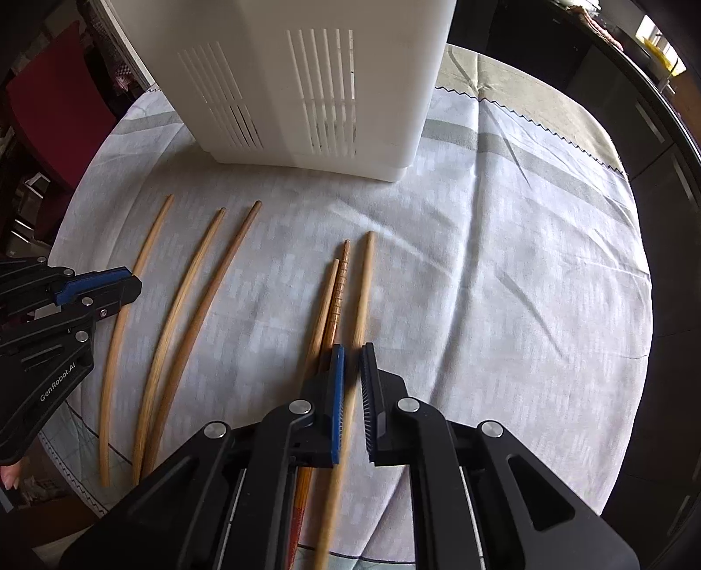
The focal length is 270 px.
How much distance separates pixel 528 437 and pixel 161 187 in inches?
11.74

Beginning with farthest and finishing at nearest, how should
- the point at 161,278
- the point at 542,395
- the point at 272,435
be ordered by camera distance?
1. the point at 161,278
2. the point at 542,395
3. the point at 272,435

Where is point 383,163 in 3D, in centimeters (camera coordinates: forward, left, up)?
(13.4, -1.8, 6.5)

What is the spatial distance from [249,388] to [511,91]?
32.8 cm

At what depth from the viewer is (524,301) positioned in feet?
0.433

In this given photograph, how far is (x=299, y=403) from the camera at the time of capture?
0.080 metres

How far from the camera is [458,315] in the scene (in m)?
0.132

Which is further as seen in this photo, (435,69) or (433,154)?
(433,154)

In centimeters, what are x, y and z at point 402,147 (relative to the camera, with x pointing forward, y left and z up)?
(11.8, -2.5, 6.7)

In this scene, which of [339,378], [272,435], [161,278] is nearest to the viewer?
[272,435]

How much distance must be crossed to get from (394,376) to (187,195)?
0.171 m

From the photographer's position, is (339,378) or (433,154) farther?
(433,154)

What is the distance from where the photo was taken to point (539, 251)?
13.9 centimetres

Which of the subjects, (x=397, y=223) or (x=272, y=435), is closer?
(x=272, y=435)

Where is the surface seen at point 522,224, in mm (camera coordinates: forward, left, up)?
(144, -109, 39)

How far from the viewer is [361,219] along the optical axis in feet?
0.477

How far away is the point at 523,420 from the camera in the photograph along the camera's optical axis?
116mm

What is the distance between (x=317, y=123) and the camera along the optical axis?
0.112m

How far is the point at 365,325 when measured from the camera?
132 mm

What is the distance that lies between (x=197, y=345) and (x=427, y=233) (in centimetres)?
14.2

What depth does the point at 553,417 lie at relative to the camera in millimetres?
114

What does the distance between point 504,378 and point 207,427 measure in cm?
13.9

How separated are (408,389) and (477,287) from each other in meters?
0.064
